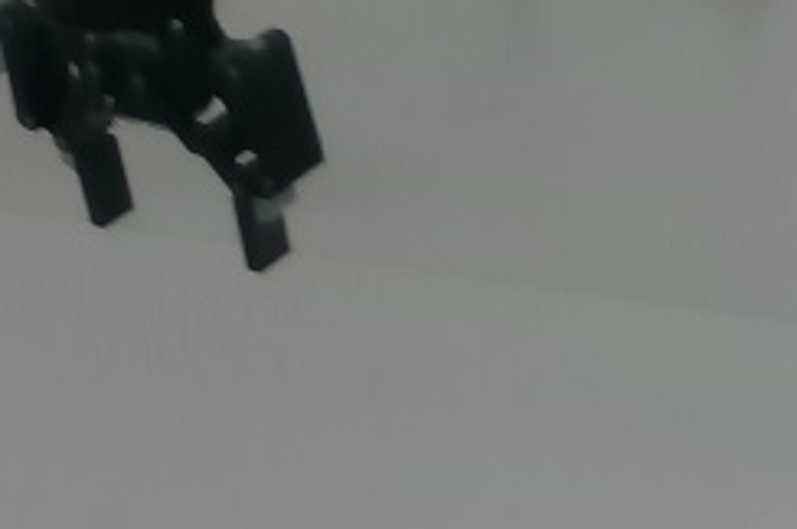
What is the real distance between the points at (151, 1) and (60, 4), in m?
0.035
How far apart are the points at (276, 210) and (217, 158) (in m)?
0.034
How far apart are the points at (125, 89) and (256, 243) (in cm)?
8.1
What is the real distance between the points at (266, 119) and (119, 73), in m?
0.076
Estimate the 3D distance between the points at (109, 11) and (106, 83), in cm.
5.9
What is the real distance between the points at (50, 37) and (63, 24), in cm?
6.8
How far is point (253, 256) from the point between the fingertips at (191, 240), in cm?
4.9
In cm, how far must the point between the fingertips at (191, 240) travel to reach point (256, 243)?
5.2
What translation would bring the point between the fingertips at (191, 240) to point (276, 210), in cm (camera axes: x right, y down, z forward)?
4.1, -0.9, -4.4
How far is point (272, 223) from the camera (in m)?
0.806
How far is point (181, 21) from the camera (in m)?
0.763
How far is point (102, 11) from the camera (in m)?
0.751
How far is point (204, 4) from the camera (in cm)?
76.9
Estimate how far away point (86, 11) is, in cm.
75.2
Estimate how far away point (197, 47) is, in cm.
76.9
